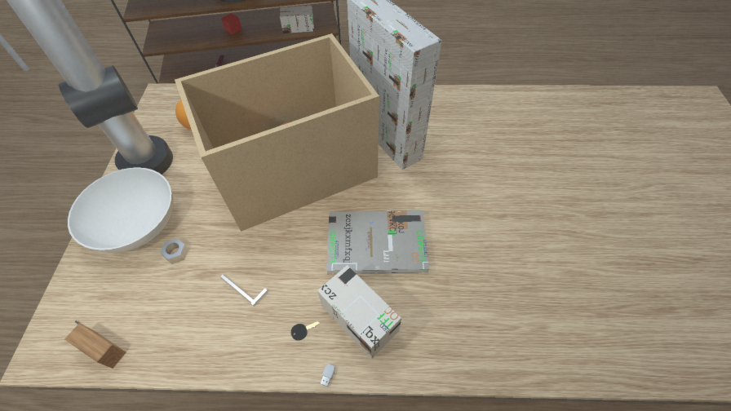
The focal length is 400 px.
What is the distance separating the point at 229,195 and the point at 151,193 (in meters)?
0.24

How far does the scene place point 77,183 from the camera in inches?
64.00

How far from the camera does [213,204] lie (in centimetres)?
81.6

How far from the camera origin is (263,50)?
1.84 m

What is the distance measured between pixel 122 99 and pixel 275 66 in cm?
27.5

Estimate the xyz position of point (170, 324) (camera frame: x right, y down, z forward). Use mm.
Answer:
(-331, 202, 678)

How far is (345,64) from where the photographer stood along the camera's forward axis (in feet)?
2.42

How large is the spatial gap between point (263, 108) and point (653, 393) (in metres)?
0.84

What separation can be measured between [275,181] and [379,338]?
0.33 metres

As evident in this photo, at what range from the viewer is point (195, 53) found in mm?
1837

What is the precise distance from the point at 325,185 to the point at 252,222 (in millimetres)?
157

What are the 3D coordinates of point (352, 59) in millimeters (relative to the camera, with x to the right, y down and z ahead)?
(-26, -297, 808)

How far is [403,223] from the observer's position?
0.77m

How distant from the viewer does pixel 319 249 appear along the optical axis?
754mm

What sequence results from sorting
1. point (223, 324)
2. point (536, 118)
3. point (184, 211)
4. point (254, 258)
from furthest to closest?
point (536, 118) → point (184, 211) → point (254, 258) → point (223, 324)

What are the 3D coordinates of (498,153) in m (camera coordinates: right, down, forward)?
(0.293, -0.115, 0.882)

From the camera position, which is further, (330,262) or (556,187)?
(556,187)

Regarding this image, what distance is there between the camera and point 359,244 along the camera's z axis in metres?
0.74

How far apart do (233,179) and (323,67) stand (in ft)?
1.01

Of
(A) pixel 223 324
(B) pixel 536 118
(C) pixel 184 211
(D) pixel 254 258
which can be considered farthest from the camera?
(B) pixel 536 118

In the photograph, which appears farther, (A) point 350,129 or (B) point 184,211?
(B) point 184,211

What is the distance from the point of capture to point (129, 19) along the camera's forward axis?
147.6 cm
